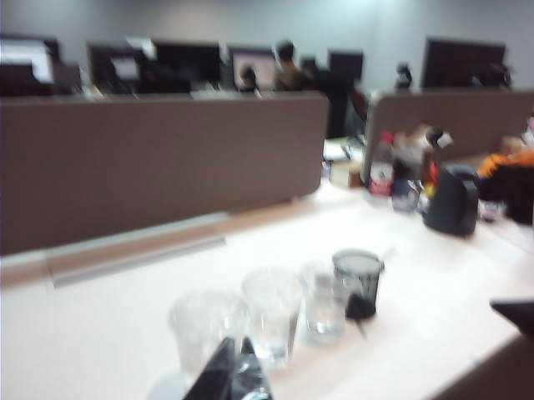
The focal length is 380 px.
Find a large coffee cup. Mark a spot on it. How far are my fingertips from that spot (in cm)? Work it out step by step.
Where the fingertips would meet: pixel (237, 352), depth ~ 9.5 cm
Large coffee cup: pixel (205, 329), depth ~ 41.8 cm
Forward = object depth - fingertip depth = 41.8 - 9.5 = 32.3 cm
Right of the fingertips ~ -6.6 cm
Down from the fingertips ~ 10.4 cm
Total distance = sqrt(forward**2 + right**2 + down**2) = sqrt(32.3**2 + (-6.6)**2 + 10.4**2) = 34.6 cm
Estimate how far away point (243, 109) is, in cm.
96.7
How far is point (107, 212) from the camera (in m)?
0.880
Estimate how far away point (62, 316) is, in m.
0.654
